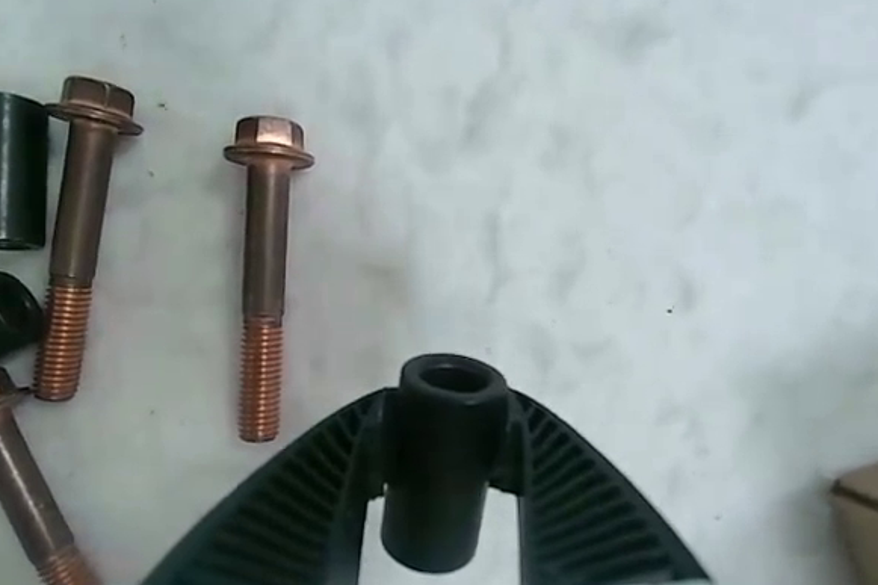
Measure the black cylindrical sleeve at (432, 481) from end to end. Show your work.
True size ≈ 4.0 cm
Endpoints: (413, 568), (460, 357)
Size in pixels = √((460 − 413)² + (568 − 357)²) = 216 px
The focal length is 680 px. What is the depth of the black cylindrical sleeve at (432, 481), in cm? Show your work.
Distance from the camera = focal length × true size ÷ size in pixels = 680 × 4.0 ÷ 216 = 12.6 cm
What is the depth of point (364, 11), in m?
0.166
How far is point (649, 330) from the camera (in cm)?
16.3
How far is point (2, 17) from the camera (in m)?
0.166
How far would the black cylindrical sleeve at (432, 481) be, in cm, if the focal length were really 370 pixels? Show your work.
Distance from the camera = focal length × true size ÷ size in pixels = 370 × 4.0 ÷ 216 = 6.9 cm
